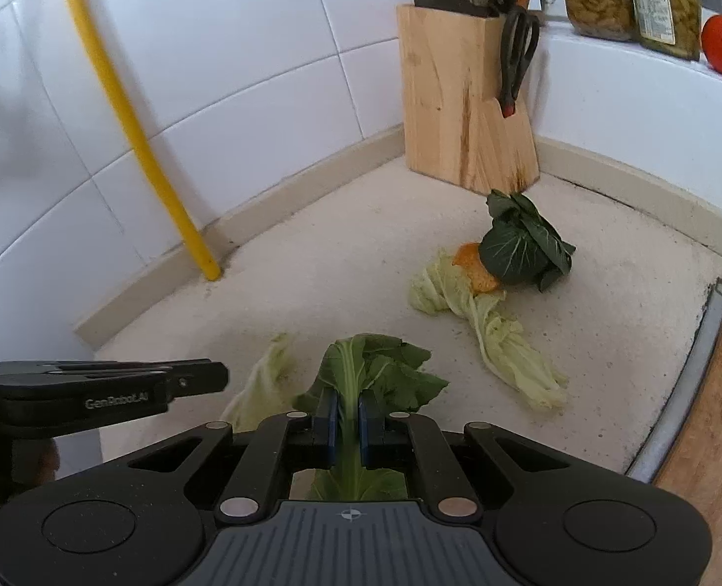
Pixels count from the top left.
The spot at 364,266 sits 336 millimeters from the camera.
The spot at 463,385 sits 224 millimeters from the camera.
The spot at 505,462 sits 67 millimeters from the camera.
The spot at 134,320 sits 378 millimeters from the camera.
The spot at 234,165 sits 390 millimeters from the camera.
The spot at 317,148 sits 440 millimeters from the camera.
